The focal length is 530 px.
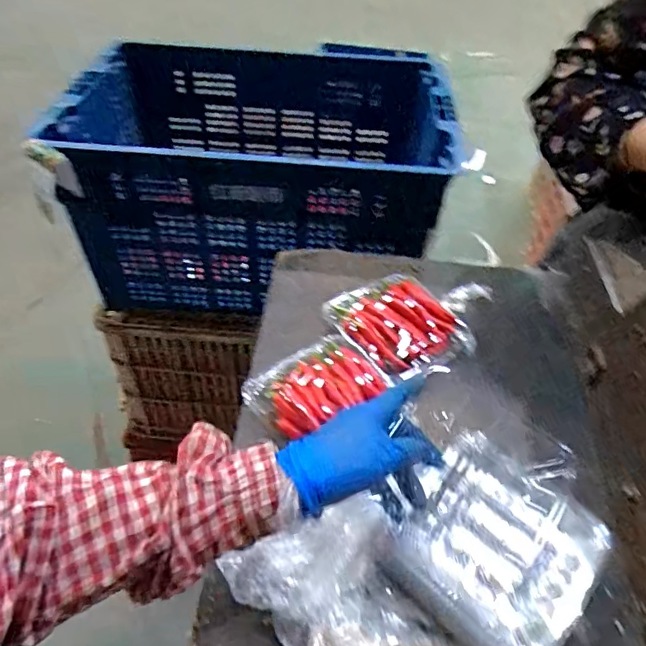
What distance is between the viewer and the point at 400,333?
59.1 cm

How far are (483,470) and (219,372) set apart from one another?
2.071ft

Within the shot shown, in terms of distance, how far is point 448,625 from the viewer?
391 millimetres

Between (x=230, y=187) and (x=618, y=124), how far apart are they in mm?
473

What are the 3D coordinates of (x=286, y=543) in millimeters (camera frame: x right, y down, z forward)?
(-29, 176, 425)

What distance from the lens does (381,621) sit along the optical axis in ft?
1.275

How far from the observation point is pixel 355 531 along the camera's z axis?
0.429m

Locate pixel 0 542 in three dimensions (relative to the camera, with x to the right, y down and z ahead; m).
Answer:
(-0.172, 0.117, 0.283)

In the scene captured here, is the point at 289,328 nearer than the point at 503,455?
No

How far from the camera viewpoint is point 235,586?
40.5 cm

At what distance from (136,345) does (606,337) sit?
74.9 centimetres

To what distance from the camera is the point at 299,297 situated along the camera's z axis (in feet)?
2.229

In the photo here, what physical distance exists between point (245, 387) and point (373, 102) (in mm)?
737

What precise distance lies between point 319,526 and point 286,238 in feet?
1.601

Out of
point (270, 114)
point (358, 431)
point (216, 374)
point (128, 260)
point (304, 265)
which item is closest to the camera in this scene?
point (358, 431)

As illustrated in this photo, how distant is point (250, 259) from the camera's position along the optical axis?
861 millimetres

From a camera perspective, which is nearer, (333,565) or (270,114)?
(333,565)

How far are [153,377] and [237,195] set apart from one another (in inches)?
17.17

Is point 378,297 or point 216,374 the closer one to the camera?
point 378,297

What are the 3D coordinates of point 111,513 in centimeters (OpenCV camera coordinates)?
(-12.3, 11.1, 30.8)

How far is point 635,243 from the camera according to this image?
25.95 inches

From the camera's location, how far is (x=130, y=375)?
3.355ft

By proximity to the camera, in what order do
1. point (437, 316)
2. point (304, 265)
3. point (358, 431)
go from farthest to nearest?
point (304, 265) > point (437, 316) > point (358, 431)
